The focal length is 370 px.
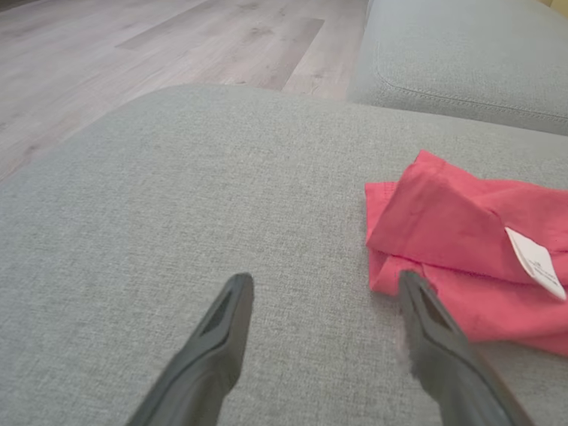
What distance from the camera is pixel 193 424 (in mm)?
63

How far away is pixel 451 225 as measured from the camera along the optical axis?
0.540ft

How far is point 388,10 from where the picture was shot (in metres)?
0.868

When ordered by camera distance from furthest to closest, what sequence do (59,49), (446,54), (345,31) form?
(345,31) > (59,49) > (446,54)

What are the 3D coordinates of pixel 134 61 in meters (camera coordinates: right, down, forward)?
(-0.548, -0.557, 1.479)

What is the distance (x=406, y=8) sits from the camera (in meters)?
0.810

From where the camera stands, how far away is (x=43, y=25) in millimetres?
1775

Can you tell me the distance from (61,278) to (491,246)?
8.18 inches

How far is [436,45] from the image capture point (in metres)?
0.585

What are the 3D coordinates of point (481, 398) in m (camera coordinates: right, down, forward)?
(0.037, 0.035, 0.063)

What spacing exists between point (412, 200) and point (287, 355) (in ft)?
0.294

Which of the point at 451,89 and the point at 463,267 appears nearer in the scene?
the point at 463,267

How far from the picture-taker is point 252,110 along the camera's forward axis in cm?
34.4

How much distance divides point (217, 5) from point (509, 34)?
2.006 m

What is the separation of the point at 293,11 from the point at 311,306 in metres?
2.454

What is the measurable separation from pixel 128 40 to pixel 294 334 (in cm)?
182.7

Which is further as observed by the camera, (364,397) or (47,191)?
(47,191)

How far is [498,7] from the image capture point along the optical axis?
83.4 centimetres

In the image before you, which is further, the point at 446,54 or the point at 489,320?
the point at 446,54

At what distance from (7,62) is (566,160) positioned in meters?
1.731

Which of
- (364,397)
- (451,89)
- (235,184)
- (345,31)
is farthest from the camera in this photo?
(345,31)

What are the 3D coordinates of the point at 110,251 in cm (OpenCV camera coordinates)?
(-9.0, 2.1, 20.1)

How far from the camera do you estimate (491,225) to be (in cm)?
16.0
